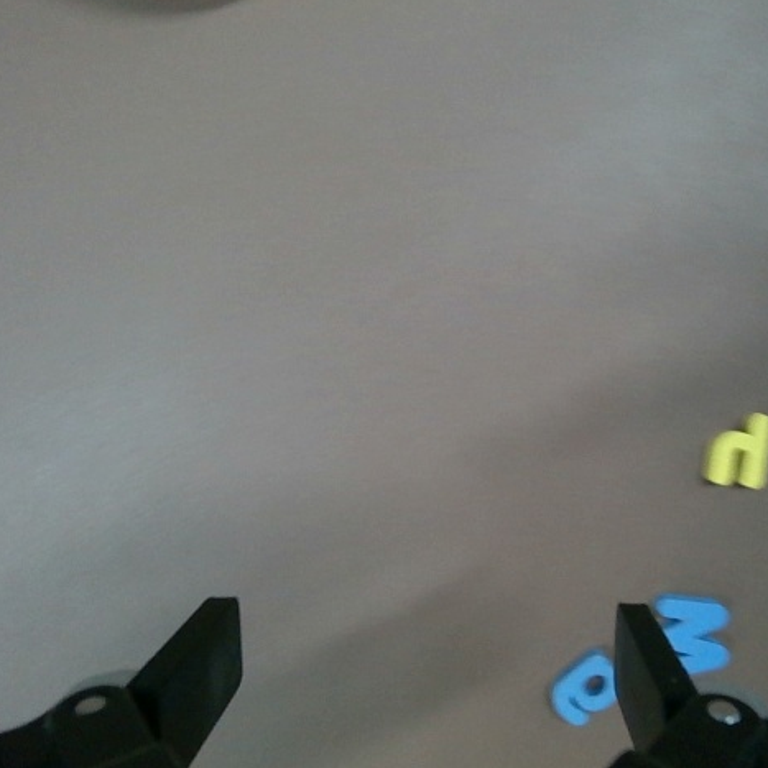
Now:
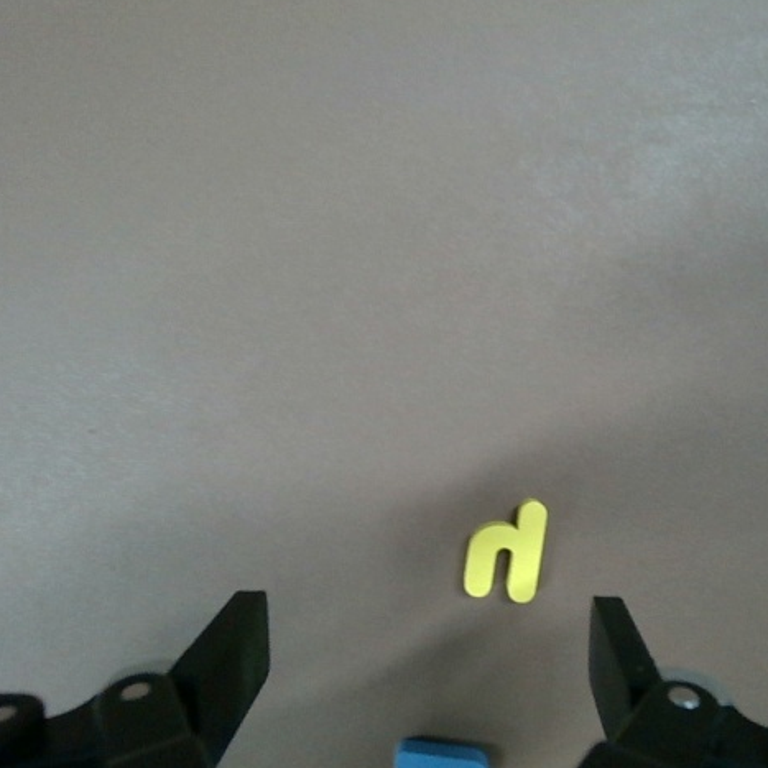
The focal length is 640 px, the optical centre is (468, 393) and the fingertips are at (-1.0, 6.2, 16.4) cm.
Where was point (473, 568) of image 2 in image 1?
[714, 463]
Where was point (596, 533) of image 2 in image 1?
out of view
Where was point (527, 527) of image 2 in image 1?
[754, 432]
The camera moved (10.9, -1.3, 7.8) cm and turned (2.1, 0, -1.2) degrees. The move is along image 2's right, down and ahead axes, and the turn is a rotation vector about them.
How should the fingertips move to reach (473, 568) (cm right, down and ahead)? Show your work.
Same point in image 1: (714, 463)
Lens distortion: small
With the camera's turn undone = (714, 463) rotated by (-2.1, 0, 1.2) degrees = (713, 492)
Parallax in x = 713 - 473 = 240 px
Pixels from centre = 713 - 468 = 245 px
Depth = (focal length * move right - pixels from centre * move ahead) / parallax = (640 * 10.9 - 245 * 7.8) / 240 = (6976 - 1911) / 240 = 5065 / 240 = 21.1 cm
Right of the camera = (x - centre x) * depth / focal length = (473 - 468) * 21.1 / 640 = 0.2 cm
Down from the camera = (y - centre y) * depth / focal length = (568 - 393) * 21.1 / 640 = 5.8 cm
From the fingertips = (right, down, depth) - fingertips = (0.2, 5.8, 21.1) - (-1.0, 6.2, 16.4) = (1.2, -0.4, 4.7) cm
Would the fingertips close on that exact spot? no
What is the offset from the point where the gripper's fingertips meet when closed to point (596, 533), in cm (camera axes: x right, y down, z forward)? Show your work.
Same point in image 1: out of view, so can't triangulate
Estimated depth ~ 21.5 cm
Right of the camera = (x - centre x) * depth / focal length = (596 - 468) * 21.5 / 640 = 4.3 cm
Down from the camera = (y - centre y) * depth / focal length = (533 - 393) * 21.5 / 640 = 4.7 cm
From the fingertips = (right, down, depth) - fingertips = (4.3, 4.7, 21.5) - (-1.0, 6.2, 16.4) = (5.3, -1.5, 5.1) cm
Would the fingertips close on that exact spot? no
